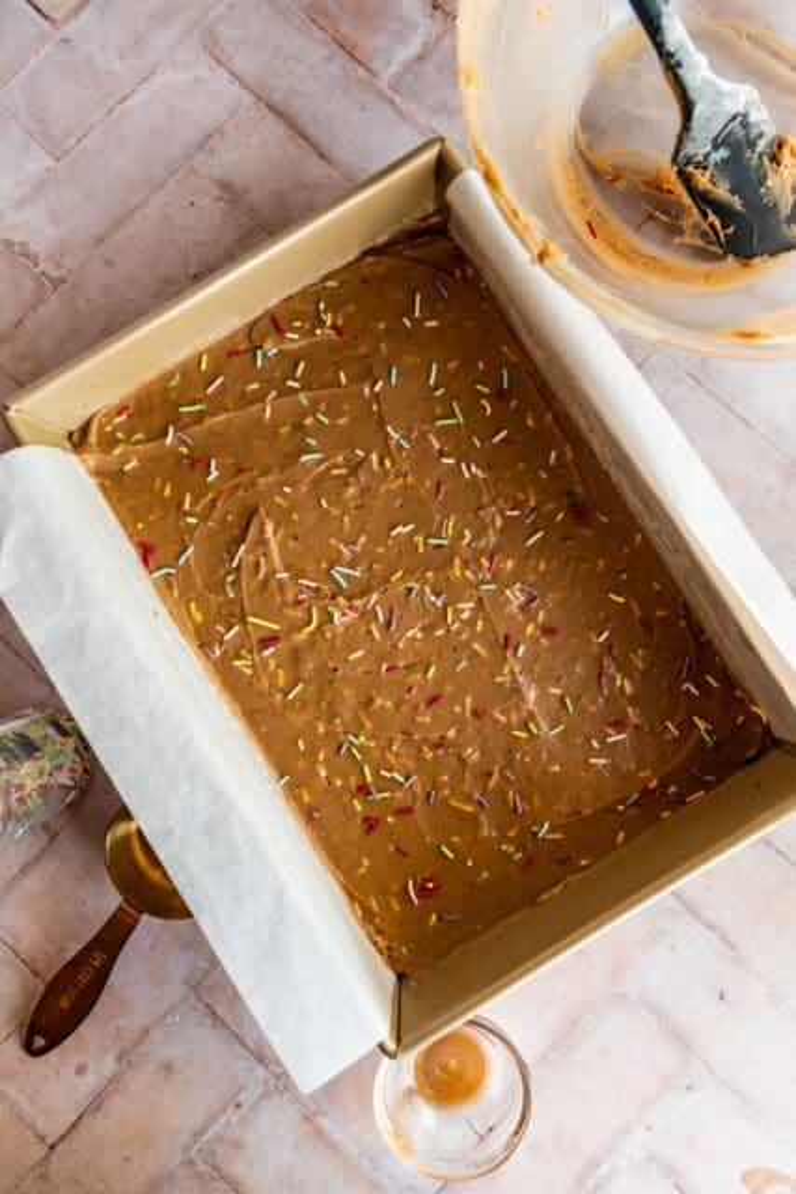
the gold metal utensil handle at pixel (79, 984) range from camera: 31.8 inches
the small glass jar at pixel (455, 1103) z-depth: 31.8 inches
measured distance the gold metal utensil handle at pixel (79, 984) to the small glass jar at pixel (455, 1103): 6.5 inches
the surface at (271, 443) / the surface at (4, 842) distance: 8.1 inches
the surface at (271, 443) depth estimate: 30.4 inches
